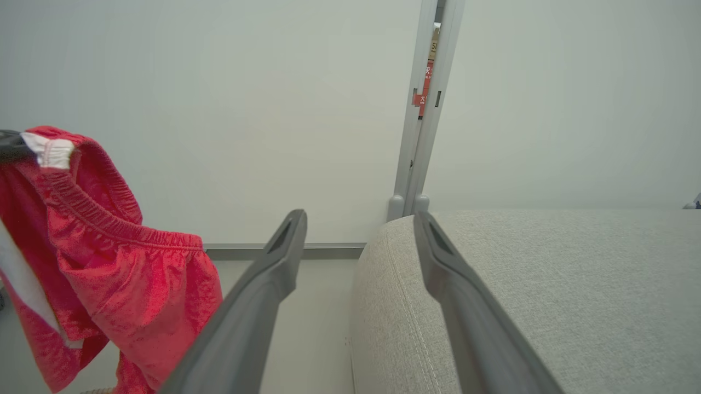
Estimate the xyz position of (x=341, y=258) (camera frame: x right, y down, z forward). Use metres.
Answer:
(-0.032, 0.132, 0.857)

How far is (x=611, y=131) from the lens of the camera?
657 mm

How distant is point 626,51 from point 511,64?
0.27 meters

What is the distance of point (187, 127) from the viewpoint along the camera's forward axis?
594 mm

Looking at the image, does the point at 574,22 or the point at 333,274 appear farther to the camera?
the point at 333,274

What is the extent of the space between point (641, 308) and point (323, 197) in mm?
600

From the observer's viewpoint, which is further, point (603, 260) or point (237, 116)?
point (237, 116)

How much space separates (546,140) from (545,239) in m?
0.44

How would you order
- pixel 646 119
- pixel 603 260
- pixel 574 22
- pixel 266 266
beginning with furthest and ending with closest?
1. pixel 646 119
2. pixel 574 22
3. pixel 603 260
4. pixel 266 266

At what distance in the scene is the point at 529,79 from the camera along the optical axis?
0.59 metres

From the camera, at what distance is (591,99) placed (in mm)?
612

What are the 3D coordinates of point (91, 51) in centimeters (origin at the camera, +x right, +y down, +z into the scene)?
(-51.7, -32.9, 50.1)

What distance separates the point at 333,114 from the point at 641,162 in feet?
2.82

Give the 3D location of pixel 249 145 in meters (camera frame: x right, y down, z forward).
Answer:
(-0.238, -0.167, 0.625)

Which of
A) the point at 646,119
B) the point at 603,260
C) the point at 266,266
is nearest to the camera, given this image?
the point at 266,266

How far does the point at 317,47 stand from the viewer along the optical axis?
0.53 m

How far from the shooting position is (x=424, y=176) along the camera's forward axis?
697 mm

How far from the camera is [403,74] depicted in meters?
0.57

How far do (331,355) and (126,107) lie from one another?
702 millimetres

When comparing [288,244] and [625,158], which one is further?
[625,158]

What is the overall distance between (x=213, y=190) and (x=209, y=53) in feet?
1.01

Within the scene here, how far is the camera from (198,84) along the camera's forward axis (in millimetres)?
552

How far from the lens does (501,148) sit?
0.67 metres
